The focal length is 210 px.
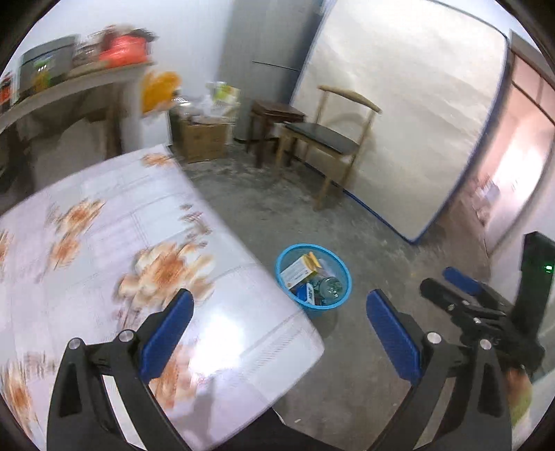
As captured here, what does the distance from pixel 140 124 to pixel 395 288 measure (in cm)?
197.5

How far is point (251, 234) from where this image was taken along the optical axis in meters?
1.039

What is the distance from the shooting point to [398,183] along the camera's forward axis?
49.76 inches

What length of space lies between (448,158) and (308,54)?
1.396m

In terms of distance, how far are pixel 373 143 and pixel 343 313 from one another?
1131 mm

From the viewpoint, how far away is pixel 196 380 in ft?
0.542

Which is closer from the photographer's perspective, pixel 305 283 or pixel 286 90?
pixel 305 283

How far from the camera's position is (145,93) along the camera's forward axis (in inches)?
46.23

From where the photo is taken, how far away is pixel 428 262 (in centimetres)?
121.9

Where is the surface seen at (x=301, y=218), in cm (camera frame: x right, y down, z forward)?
(13.9, -4.3, 122.2)

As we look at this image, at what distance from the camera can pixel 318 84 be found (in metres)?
1.458

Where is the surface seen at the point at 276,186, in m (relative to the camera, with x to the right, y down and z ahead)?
(-0.007, -0.258, 1.407)

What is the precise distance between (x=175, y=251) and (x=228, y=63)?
203.0cm

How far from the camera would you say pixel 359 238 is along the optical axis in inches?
47.61

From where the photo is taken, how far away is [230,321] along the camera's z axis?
0.747 ft

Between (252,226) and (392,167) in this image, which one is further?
(392,167)

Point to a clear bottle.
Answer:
(330,286)

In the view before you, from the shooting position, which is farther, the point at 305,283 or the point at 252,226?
the point at 252,226
